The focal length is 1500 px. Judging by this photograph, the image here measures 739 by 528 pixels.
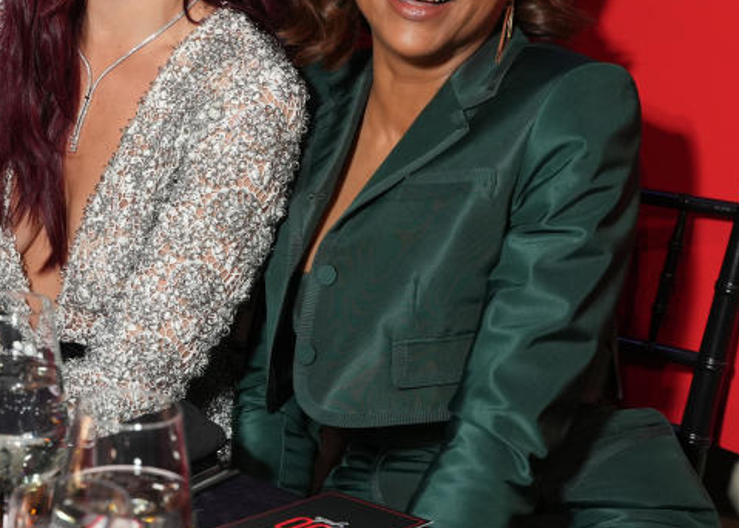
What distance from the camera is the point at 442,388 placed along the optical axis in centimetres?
197

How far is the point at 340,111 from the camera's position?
220 cm

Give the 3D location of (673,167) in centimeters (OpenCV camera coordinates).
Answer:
(47, -15, 235)

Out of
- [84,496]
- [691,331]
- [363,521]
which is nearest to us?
[84,496]

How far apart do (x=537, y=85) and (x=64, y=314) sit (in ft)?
2.45

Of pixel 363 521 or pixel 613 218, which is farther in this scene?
pixel 613 218

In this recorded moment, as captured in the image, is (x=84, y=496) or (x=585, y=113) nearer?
(x=84, y=496)

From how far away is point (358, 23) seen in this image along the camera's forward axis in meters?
2.24

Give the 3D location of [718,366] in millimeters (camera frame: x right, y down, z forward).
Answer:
(481, 141, 2116)

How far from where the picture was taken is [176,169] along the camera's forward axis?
6.98 feet

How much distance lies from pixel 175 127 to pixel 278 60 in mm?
176

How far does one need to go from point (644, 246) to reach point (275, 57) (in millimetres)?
679

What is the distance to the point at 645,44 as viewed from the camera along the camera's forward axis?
236 cm

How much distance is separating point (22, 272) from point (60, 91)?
11.2 inches

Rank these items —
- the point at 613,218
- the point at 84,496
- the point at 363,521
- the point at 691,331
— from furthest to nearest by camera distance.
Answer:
the point at 691,331 > the point at 613,218 > the point at 363,521 > the point at 84,496

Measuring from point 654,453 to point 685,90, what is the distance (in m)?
0.60

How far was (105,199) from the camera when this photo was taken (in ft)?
7.04

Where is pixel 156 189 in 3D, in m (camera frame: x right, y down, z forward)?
(-0.30, -0.11, 2.13)

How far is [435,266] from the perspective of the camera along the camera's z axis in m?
1.95

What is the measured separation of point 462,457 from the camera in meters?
1.82

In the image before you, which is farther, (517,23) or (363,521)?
(517,23)

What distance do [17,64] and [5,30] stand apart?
73 mm

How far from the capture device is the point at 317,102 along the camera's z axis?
2.23 metres
